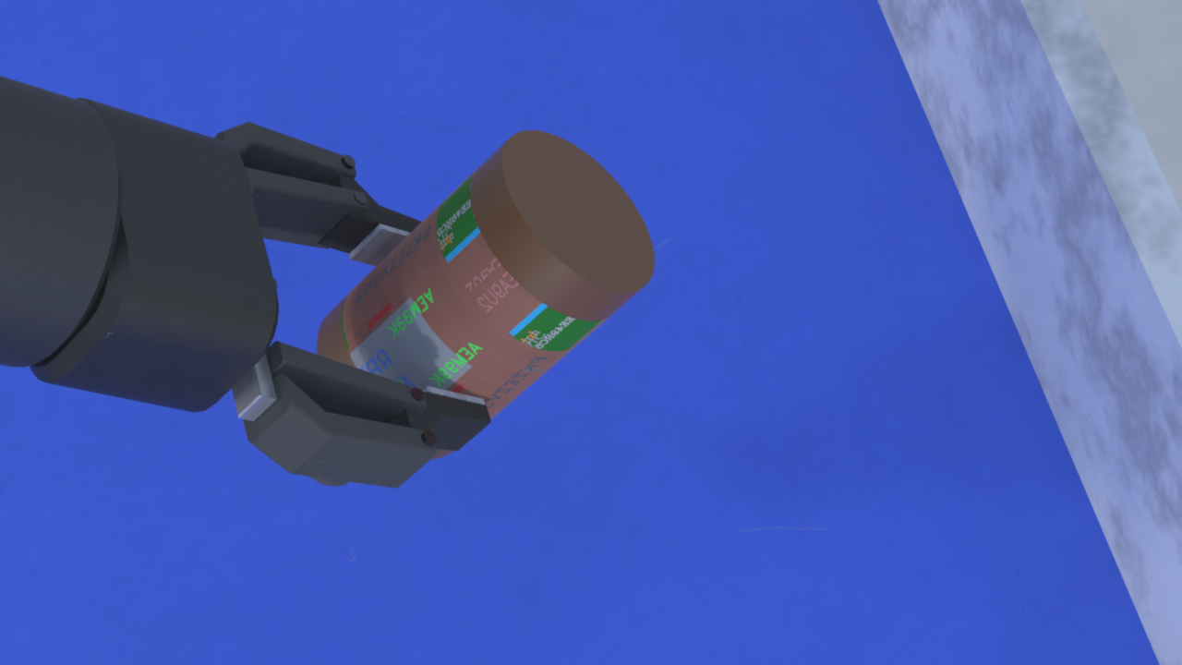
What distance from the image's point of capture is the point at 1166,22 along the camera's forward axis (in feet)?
6.425

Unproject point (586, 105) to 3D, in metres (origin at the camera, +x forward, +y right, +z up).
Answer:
(0.864, -0.002, 0.094)

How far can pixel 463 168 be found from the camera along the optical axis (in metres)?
0.850

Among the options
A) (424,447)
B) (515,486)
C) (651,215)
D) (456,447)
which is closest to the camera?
(424,447)

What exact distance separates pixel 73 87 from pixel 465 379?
0.321 metres

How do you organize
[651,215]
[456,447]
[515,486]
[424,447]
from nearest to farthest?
[424,447]
[456,447]
[515,486]
[651,215]

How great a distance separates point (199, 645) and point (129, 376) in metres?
0.226

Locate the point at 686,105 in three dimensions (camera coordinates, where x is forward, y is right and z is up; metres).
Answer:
(0.864, 0.040, 0.094)

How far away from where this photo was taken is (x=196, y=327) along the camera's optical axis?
551 mm

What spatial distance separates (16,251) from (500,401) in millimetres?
175

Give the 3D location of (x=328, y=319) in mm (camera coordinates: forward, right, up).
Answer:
(656, -83, 4)

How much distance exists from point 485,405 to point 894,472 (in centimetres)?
21.2

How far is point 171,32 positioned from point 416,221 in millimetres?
262

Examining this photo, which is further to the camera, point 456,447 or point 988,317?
point 988,317

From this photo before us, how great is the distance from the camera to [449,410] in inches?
24.39

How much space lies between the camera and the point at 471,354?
24.41 inches

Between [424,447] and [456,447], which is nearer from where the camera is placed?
[424,447]

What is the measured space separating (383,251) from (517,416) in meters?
0.154

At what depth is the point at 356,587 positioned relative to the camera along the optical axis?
76.7 cm

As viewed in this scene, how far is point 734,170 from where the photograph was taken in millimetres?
850

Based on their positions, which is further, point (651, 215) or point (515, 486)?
point (651, 215)

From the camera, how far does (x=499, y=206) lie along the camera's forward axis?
60.2 centimetres

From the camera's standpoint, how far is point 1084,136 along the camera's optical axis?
0.702m
